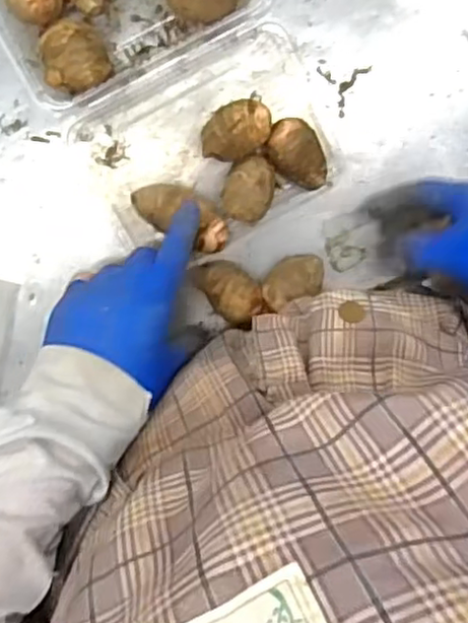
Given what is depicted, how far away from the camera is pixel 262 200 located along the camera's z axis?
0.474m

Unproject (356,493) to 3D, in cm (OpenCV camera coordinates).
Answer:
(4.2, 6.0, 23.9)

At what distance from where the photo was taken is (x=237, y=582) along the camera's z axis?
0.218m

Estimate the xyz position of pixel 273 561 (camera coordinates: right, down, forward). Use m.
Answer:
(0.012, 0.076, 0.220)

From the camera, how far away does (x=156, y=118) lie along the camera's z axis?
49.0 centimetres

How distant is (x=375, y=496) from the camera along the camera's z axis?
0.774ft

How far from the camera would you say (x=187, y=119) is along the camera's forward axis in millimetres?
492

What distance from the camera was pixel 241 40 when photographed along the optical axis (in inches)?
18.76

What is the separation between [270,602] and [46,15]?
38.4 centimetres

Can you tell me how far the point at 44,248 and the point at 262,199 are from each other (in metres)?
0.170

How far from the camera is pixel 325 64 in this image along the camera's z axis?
48.7 cm

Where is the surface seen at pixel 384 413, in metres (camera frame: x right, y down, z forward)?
(0.055, 0.035, 0.253)

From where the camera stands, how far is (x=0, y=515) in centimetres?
35.7

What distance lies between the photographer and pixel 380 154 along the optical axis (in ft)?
1.650
